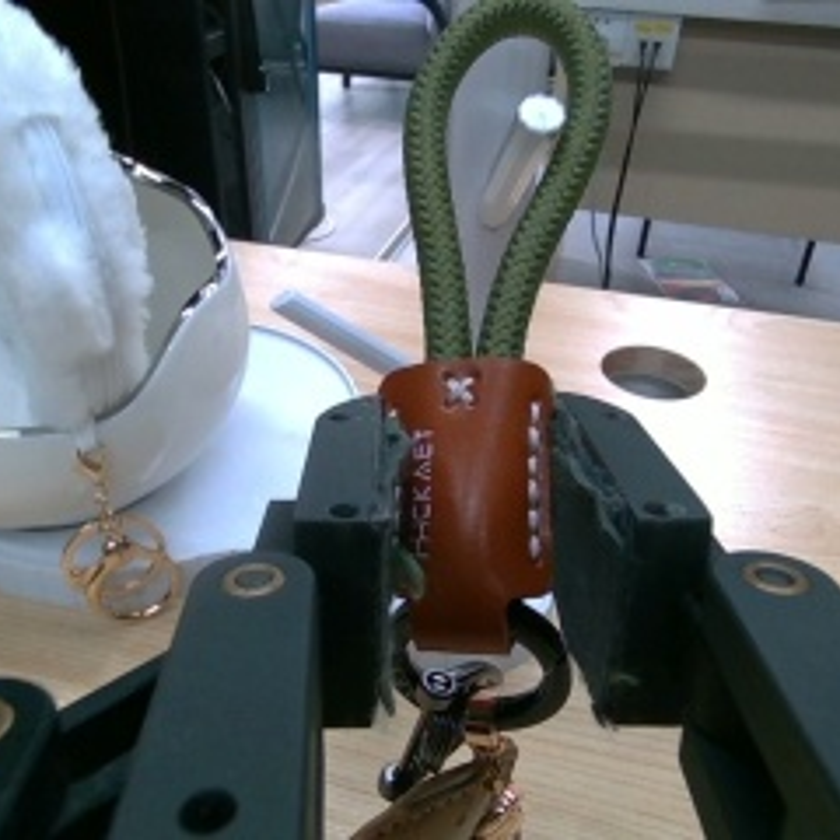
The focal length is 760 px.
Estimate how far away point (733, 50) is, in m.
1.251
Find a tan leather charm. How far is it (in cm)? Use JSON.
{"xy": [474, 404], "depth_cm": 9.4}
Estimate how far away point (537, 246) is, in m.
0.101
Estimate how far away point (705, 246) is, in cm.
214.5
